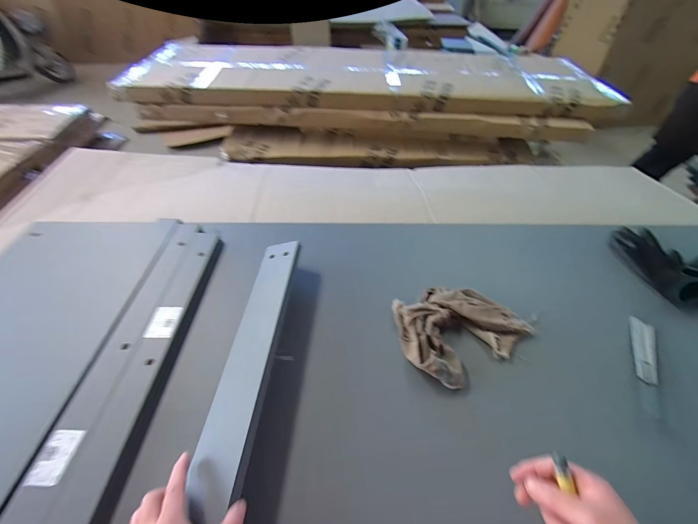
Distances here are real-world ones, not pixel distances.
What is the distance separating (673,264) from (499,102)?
865 millimetres

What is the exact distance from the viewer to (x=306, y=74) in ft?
4.153

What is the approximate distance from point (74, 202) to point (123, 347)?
515 mm

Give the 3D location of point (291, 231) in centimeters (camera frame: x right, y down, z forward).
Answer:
(-14.0, -7.4, 77.2)

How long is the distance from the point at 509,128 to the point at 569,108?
26.5cm

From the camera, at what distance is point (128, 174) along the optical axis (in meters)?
0.917

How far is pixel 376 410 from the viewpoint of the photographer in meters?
0.711

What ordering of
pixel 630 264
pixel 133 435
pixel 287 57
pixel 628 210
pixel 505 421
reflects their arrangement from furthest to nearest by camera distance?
1. pixel 287 57
2. pixel 628 210
3. pixel 630 264
4. pixel 505 421
5. pixel 133 435

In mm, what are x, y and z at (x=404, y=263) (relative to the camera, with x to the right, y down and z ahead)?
(139, 3, 785)

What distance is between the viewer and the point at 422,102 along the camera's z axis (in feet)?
3.941

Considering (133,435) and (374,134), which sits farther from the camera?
(374,134)

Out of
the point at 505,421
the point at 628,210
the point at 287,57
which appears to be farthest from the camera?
the point at 287,57

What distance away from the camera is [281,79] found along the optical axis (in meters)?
1.241

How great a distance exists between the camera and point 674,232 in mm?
930

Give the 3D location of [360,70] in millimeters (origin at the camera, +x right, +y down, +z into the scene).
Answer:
(46, -796, 1309)

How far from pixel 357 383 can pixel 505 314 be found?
0.368m

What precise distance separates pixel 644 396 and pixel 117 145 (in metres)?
2.386

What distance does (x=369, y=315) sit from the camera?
79.4cm

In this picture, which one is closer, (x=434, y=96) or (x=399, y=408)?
(x=399, y=408)

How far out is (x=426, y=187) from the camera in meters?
0.931

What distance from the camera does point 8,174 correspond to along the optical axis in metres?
1.348

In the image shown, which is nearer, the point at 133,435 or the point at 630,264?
the point at 133,435

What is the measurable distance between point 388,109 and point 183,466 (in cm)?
124.5
